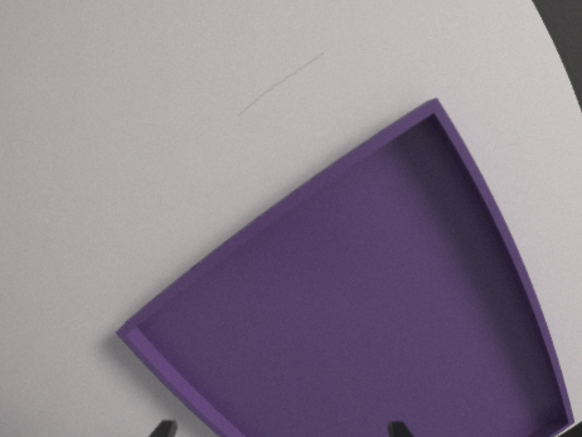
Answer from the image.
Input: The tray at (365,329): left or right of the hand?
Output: Right.
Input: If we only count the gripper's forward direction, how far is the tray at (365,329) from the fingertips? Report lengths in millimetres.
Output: 84 millimetres.
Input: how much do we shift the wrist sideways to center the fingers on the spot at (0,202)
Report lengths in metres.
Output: 0.208 metres to the left.
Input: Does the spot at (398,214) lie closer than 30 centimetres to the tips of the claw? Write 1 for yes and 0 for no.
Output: 1
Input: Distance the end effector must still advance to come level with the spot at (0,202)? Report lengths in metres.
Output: 0.099 metres.
